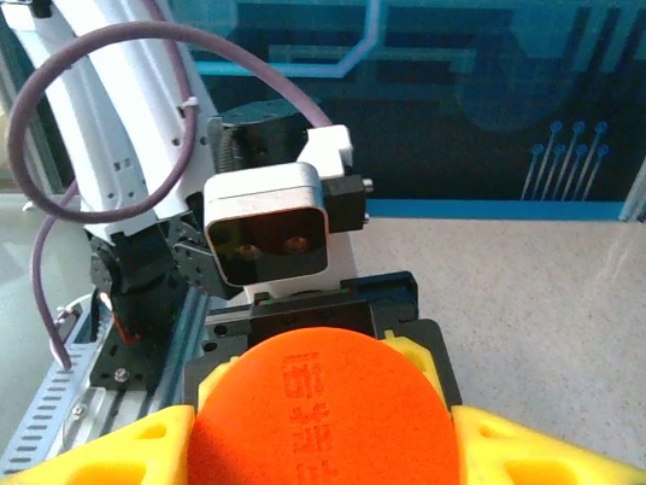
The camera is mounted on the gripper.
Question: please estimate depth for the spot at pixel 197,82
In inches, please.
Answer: 12.4 inches

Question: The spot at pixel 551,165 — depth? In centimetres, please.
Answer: 80.0 centimetres

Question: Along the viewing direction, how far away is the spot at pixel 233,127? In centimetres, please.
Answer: 23.7 centimetres

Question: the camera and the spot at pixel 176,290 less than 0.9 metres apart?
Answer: Yes

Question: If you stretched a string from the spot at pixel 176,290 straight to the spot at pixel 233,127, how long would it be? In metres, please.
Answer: 0.354 metres

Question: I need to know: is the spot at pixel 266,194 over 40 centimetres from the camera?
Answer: No

